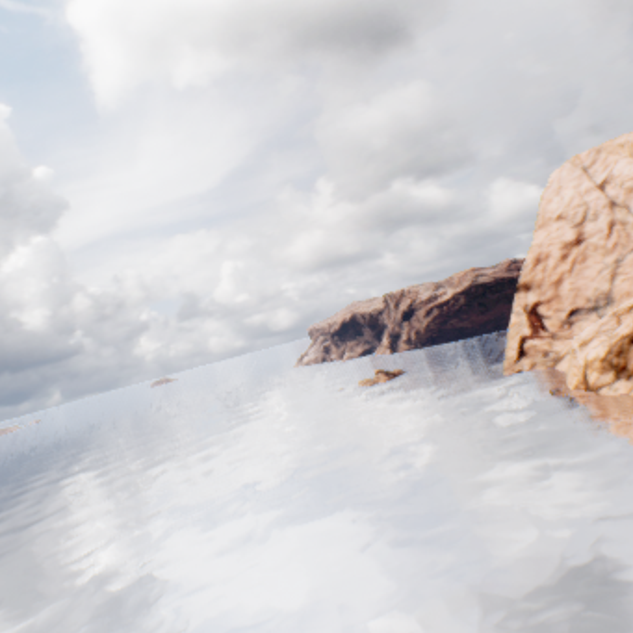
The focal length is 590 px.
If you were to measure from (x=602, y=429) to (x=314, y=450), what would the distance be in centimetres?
2974

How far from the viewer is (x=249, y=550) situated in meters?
44.7

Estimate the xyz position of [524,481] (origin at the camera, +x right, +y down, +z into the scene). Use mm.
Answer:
(13422, 10787, 46108)

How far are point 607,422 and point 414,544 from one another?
80.1 ft

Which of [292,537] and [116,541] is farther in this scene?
[116,541]

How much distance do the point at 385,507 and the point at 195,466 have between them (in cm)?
3841

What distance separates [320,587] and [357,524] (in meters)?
9.04

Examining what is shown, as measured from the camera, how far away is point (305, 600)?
115ft

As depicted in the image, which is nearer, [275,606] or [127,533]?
[275,606]

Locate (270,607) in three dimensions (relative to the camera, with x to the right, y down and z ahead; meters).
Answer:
(-3.08, 15.62, 35.22)

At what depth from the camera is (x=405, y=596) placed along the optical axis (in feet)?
110

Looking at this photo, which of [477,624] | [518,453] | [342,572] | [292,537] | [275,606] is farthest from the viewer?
[518,453]

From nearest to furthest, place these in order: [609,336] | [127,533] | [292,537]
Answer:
[292,537], [127,533], [609,336]

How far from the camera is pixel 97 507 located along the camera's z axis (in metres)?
69.5

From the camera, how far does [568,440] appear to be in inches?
2088

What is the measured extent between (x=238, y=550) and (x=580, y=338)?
45894 millimetres

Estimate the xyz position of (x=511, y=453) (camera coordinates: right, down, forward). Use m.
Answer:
(14.63, 10.37, 53.15)

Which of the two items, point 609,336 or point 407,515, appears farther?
point 609,336

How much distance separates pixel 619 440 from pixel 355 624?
2778 centimetres

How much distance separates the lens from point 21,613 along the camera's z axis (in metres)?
42.3

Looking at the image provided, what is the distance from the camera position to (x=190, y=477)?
7336 cm

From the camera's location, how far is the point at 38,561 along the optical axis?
53884mm

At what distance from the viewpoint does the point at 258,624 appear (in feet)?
110
